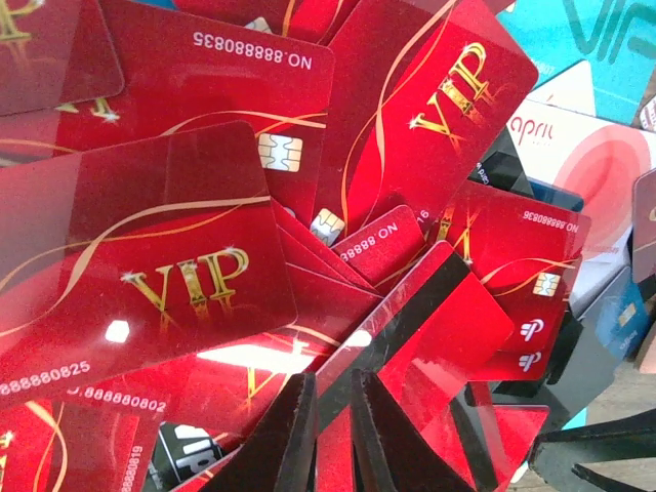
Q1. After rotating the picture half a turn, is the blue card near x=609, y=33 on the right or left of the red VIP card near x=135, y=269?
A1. left

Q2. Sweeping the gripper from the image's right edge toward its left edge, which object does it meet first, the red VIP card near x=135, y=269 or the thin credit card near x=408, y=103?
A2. the thin credit card

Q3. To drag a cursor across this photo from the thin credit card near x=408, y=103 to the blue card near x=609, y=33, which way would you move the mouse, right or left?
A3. right

